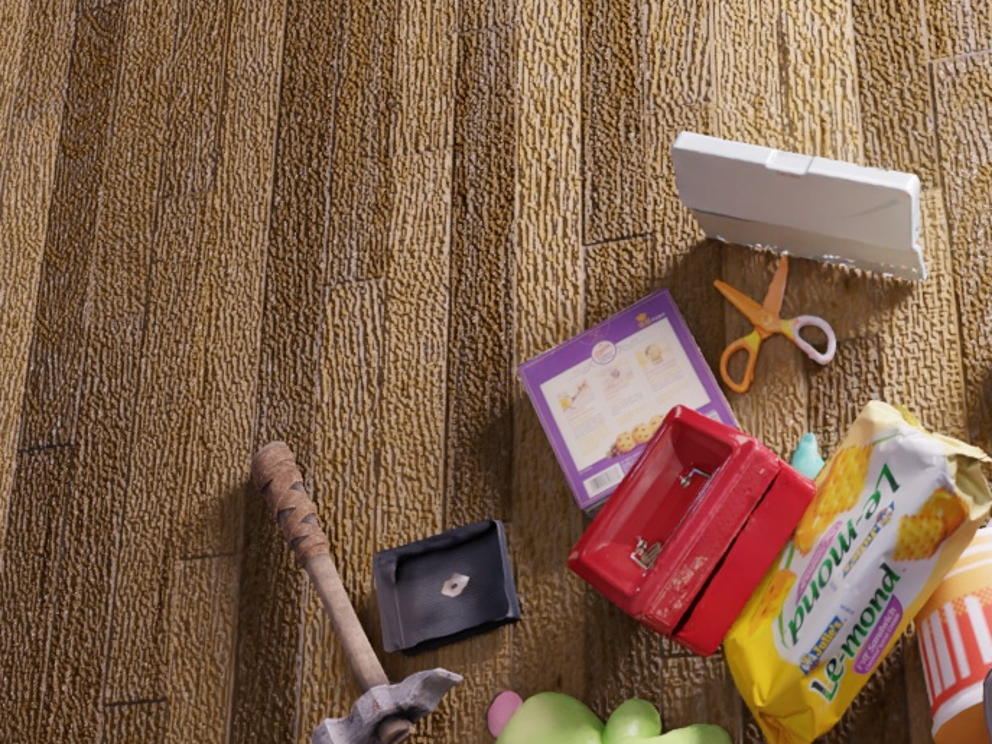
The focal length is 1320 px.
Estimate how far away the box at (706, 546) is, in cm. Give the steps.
Edges: (754, 437), (635, 620)
Actual span across the view ≈ 16.1 cm
Apparent span = √((754 − 635)² + (620 − 437)²) = 218 px
Depth = focal length × actual span ÷ apparent span = 1320 × 16.1 ÷ 218 = 97.5 cm
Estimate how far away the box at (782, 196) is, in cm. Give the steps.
Edges: (676, 183), (920, 228)
Actual span across the view ≈ 19.5 cm
Apparent span = √((920 − 676)² + (228 − 183)²) = 248 px
Depth = focal length × actual span ÷ apparent span = 1320 × 19.5 ÷ 248 = 103.8 cm
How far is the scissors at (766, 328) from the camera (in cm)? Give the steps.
Edges: (718, 374), (834, 332)
Actual span across the view ≈ 10.2 cm
Apparent span = √((834 − 718)² + (374 − 332)²) = 123 px
Depth = focal length × actual span ÷ apparent span = 1320 × 10.2 ÷ 123 = 109.5 cm
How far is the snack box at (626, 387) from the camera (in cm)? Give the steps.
Edges: (548, 441), (705, 357)
Actual span across the view ≈ 14.5 cm
Apparent span = √((705 − 548)² + (441 − 357)²) = 178 px
Depth = focal length × actual span ÷ apparent span = 1320 × 14.5 ÷ 178 = 107.5 cm
